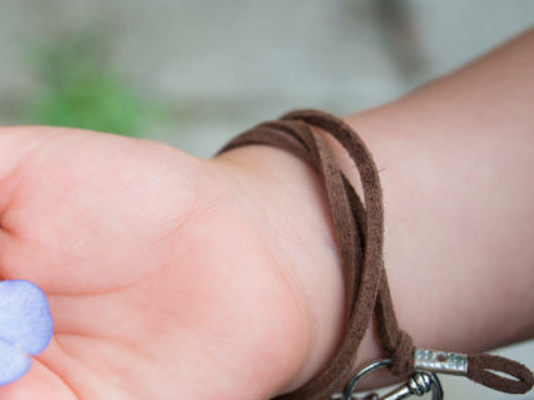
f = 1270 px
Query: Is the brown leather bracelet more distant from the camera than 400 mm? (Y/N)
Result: N
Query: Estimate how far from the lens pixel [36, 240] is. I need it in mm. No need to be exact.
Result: ~243 mm
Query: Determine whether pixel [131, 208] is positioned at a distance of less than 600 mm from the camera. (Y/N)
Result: Y
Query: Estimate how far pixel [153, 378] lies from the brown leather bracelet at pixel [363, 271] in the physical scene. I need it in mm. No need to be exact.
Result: ~45 mm
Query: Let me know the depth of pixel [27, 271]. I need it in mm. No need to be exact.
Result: ~245 mm
